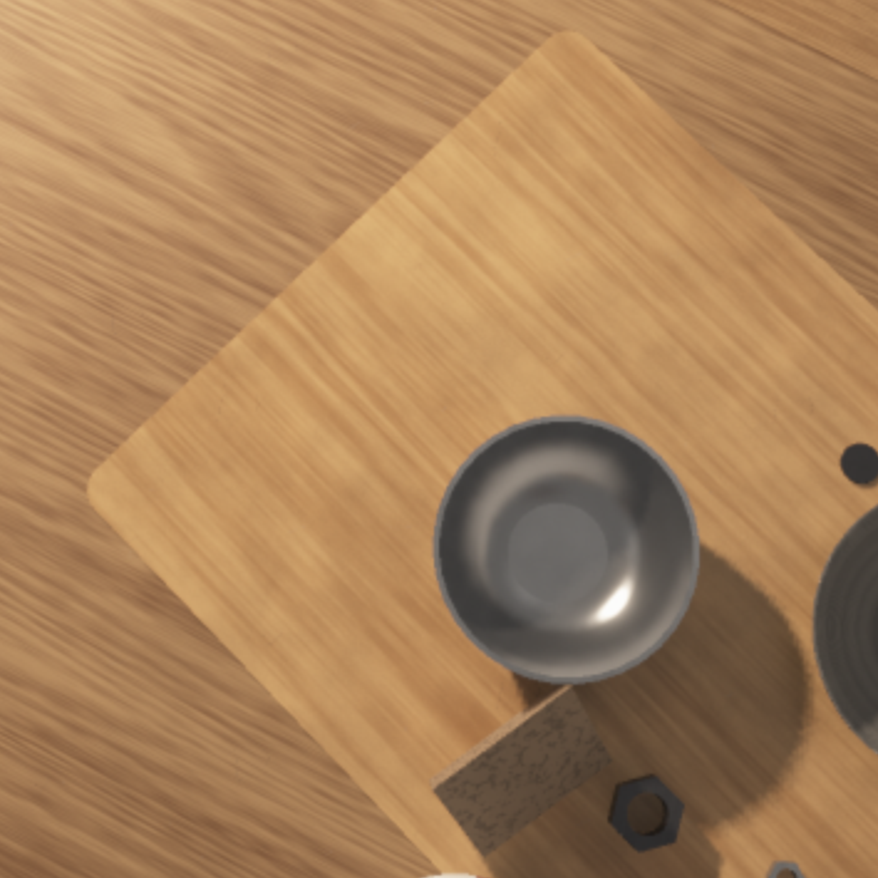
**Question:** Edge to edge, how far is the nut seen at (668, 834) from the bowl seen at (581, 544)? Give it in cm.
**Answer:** 5.8 centimeters

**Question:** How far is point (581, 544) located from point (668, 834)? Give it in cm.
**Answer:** 14.5 centimeters

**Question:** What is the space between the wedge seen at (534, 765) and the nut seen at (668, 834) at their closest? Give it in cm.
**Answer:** 1.0 centimeters

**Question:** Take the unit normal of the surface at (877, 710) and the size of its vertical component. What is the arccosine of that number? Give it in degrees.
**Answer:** 36°

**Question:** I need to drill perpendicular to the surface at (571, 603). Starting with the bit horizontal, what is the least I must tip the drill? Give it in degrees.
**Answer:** 85°

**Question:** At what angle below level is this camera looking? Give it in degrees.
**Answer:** 82°

